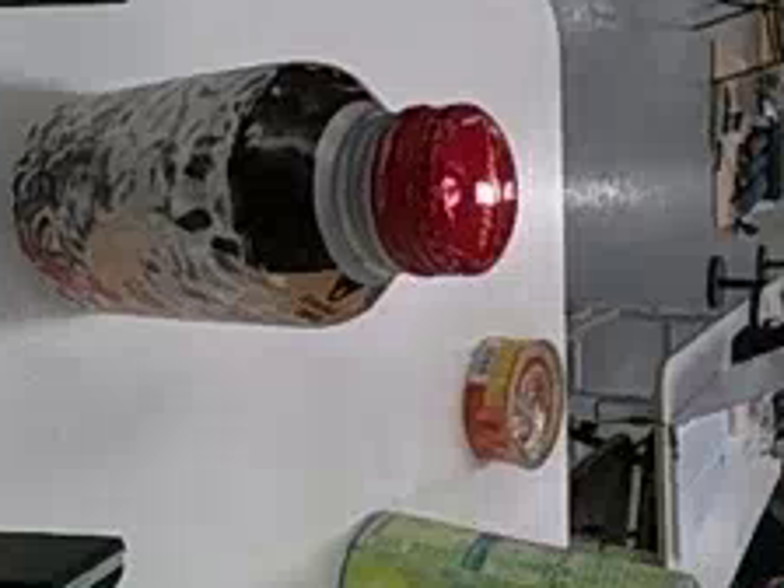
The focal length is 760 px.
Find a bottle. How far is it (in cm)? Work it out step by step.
Position in the image: (232, 194)
Opposite edges: (266, 68), (266, 320)
Span in pixels = 320 - 68 = 252 px
True span: about 5.7 cm
Depth = focal length * true span / span in pixels = 760 * 5.7 / 252 = 17.2 cm
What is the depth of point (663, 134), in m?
3.84
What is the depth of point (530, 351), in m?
0.43
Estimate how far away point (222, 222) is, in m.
0.16
